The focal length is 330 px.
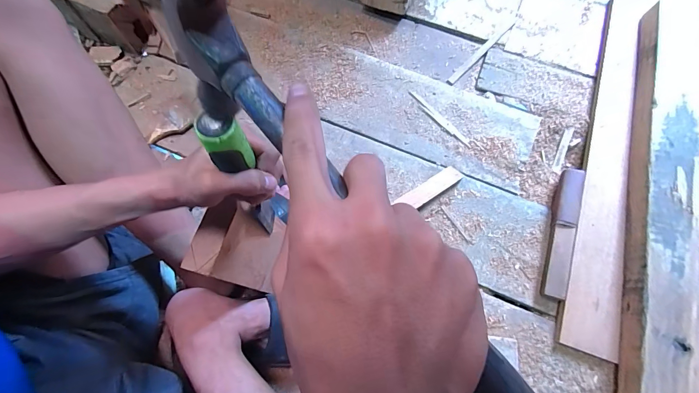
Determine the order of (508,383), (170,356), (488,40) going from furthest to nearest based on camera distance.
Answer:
(488,40)
(170,356)
(508,383)

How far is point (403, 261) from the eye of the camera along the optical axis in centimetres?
11.5

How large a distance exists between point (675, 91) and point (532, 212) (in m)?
0.335

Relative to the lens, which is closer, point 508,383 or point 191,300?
point 508,383

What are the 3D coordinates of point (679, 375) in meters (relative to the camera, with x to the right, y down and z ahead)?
(0.467, 0.254, 0.462)

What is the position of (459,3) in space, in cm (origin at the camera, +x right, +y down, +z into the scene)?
(25.1, -43.9, 74.4)

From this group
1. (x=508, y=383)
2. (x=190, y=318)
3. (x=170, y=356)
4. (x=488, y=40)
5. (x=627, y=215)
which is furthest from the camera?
(x=488, y=40)

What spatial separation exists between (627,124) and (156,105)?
0.916m

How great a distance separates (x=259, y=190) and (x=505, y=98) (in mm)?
594

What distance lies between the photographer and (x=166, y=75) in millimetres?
702

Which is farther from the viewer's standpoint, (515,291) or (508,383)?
(515,291)

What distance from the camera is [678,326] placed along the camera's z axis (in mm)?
479

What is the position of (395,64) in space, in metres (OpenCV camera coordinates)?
(0.099, -0.286, 0.708)

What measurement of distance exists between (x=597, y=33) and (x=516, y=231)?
0.481 metres

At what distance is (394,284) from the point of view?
0.114m

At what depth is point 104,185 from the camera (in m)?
0.288

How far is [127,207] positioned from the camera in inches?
11.46

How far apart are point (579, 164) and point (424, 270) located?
66.2 centimetres

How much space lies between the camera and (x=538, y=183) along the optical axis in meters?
0.624

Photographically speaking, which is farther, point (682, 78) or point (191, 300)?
point (682, 78)

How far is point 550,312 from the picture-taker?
549 millimetres

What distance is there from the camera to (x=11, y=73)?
0.279 metres

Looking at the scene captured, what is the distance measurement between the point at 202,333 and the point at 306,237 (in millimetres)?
379
